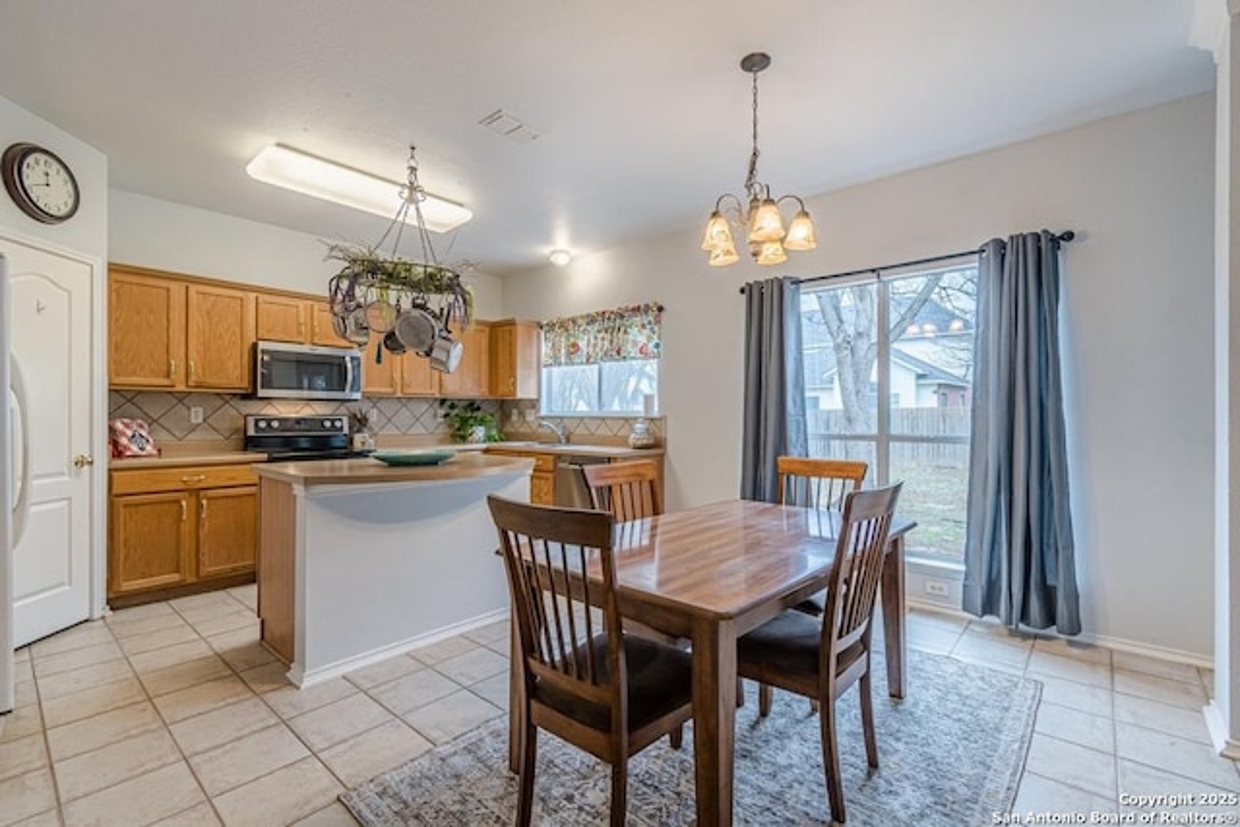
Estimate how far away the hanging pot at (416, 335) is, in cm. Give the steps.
Edges: (426, 309), (407, 351)
Physical size ≈ 20.9 cm
Size in pixels = √((426 - 407)² + (351 - 309)²) = 46 px
Focal length ≈ 580 px
Distance = focal length × physical size / size in pixels = 580 × 20.9 / 46 = 263.5 cm
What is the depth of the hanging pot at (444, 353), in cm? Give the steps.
Edges: (452, 336), (439, 371)
Physical size ≈ 17.8 cm
Size in pixels = √((452 - 439)² + (371 - 336)²) = 37 px
Distance = focal length × physical size / size in pixels = 580 × 17.8 / 37 = 279.0 cm
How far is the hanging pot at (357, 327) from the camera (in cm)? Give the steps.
Edges: (352, 311), (363, 346)
Physical size ≈ 16.5 cm
Size in pixels = √((363 - 352)² + (346 - 311)²) = 37 px
Distance = focal length × physical size / size in pixels = 580 × 16.5 / 37 = 258.6 cm
